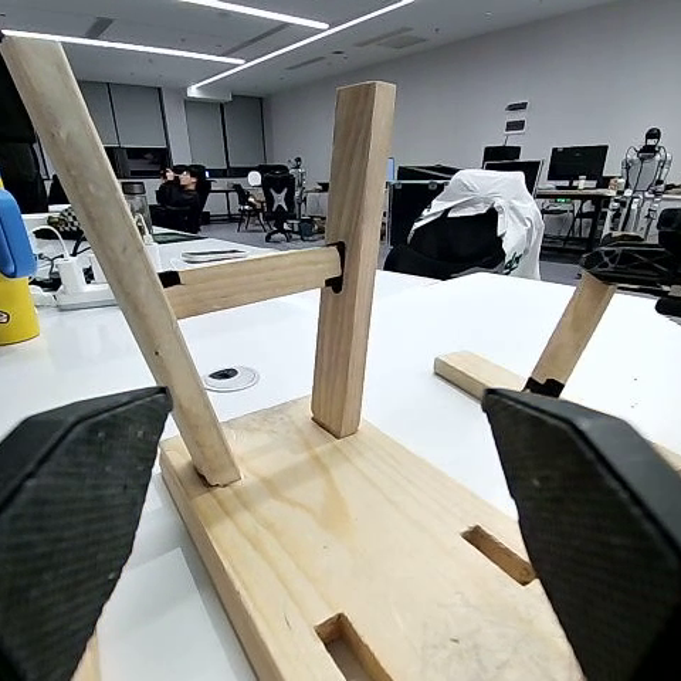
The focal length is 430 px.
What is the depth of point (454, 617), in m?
0.167
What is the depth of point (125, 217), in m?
0.181
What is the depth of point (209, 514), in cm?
22.1
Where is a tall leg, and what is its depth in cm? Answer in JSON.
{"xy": [363, 121], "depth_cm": 23.4}
